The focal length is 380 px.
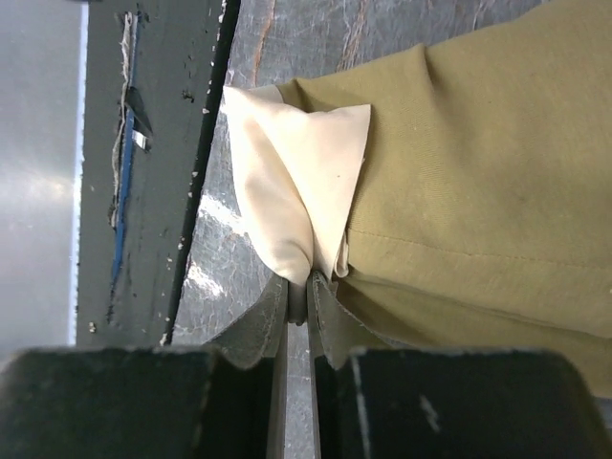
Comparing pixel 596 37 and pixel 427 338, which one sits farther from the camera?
pixel 427 338

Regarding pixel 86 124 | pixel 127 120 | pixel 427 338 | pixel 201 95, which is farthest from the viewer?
pixel 86 124

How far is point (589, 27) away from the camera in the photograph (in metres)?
0.085

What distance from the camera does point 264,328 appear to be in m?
0.091

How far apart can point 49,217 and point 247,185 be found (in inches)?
10.60

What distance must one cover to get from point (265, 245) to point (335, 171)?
35 mm

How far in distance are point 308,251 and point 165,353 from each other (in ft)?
0.320

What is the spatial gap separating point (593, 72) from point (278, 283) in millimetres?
102

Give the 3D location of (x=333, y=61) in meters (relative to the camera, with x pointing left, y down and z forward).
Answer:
(-0.010, -0.061, 0.134)

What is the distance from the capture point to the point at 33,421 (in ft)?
0.100

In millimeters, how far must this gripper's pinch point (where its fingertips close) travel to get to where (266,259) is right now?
23

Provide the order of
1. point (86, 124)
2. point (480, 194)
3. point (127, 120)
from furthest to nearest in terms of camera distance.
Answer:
point (86, 124) → point (127, 120) → point (480, 194)

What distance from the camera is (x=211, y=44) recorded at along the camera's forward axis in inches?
6.64

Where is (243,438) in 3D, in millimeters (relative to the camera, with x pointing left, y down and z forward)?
(9, 30, 54)

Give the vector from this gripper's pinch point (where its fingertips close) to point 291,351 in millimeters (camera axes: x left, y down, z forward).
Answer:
(4, 35, 23)

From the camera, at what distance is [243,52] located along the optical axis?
0.521 feet

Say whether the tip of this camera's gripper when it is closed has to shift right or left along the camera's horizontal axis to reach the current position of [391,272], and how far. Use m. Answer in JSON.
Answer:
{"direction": "right", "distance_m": 0.029}

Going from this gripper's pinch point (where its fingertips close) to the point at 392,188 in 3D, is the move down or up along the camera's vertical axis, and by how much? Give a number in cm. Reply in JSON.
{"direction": "up", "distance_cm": 3.3}

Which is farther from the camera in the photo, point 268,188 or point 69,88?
point 69,88

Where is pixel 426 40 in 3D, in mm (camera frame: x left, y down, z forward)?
(-37, -58, 114)

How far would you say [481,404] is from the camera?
3.1 cm

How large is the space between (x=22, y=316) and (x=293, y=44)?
445mm

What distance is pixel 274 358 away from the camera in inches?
3.22

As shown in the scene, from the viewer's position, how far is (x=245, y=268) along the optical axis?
181 mm

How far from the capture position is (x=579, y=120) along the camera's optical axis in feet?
0.282

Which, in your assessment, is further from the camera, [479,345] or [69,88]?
[69,88]

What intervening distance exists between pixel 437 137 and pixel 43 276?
38.1 centimetres
